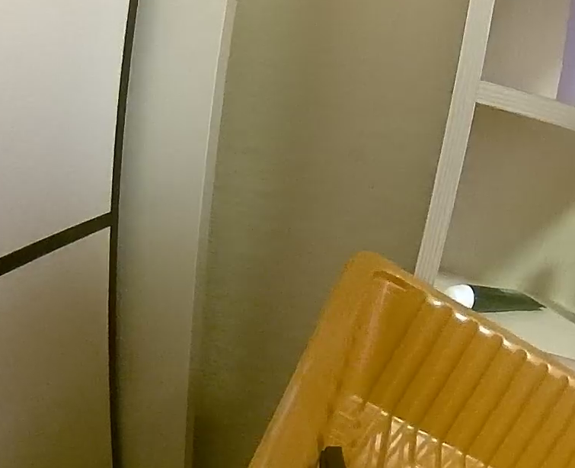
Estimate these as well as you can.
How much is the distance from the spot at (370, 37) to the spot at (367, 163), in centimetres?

About 8.8 cm apart.

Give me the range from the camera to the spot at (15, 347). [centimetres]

Approximately 29.9 cm.

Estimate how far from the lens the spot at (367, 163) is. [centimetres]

Roughly 38.9 cm.

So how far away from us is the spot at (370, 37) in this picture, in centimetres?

Its depth is about 36.6 cm.

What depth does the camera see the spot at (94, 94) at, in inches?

Its depth is about 13.2 in.

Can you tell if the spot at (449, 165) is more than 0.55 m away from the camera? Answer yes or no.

No

